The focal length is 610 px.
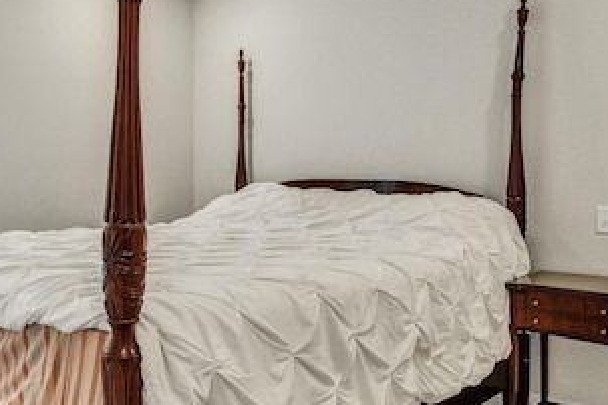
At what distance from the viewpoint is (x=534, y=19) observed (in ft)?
9.44

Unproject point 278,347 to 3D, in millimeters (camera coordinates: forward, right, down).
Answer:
(1637, -68, 379)

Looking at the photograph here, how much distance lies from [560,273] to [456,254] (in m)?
0.69

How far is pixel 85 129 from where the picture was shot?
12.7ft

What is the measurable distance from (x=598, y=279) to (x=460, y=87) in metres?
1.12

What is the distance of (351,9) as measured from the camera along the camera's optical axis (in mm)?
3580

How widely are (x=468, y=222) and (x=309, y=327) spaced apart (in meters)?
1.20

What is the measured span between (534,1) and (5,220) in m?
3.06

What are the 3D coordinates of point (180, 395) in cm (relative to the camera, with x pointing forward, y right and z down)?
(139, -28, 43)

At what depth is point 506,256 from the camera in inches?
104

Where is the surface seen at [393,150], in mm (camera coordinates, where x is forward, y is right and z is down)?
(3430, 495, -297)

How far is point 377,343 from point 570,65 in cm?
166

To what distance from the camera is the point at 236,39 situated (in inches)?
167

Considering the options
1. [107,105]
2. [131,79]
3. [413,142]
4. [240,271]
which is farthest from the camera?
[107,105]

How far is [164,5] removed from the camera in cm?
434

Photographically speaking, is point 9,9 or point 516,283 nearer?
point 516,283

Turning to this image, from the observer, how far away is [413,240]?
257 cm

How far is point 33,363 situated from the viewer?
1570 millimetres

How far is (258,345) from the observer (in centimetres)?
159

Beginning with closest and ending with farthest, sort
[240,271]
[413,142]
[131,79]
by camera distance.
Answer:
1. [131,79]
2. [240,271]
3. [413,142]

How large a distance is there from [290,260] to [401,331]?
437 mm

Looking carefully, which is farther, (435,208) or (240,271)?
(435,208)
